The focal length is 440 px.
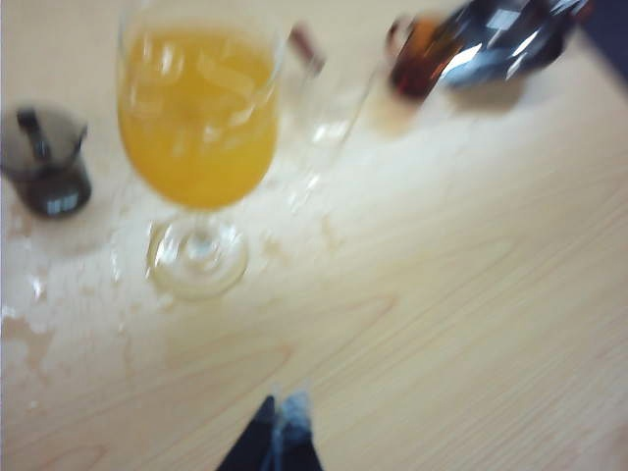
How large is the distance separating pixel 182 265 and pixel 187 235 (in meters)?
0.03

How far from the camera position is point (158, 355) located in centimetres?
31.8

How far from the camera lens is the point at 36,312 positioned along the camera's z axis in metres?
0.31

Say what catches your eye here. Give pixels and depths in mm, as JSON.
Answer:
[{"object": "goblet", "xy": [196, 128], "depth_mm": 186}]

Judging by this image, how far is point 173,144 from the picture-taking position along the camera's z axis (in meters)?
0.19

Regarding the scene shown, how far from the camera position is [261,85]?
0.21m

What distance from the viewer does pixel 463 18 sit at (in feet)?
1.74

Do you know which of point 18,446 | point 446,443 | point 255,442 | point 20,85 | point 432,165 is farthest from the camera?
point 432,165

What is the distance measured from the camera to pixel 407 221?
0.42m

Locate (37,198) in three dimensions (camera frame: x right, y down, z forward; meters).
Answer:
(-0.200, -0.027, 0.315)

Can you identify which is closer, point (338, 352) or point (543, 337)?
point (338, 352)

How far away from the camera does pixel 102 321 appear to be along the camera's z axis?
1.049ft

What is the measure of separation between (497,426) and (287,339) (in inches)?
7.07

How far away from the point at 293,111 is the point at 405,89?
127mm

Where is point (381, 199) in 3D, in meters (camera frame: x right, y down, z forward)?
(0.057, -0.036, 0.427)

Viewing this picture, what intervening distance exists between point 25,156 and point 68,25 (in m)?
0.17

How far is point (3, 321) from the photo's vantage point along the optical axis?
0.30 metres

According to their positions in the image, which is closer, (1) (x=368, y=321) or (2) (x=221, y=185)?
(2) (x=221, y=185)
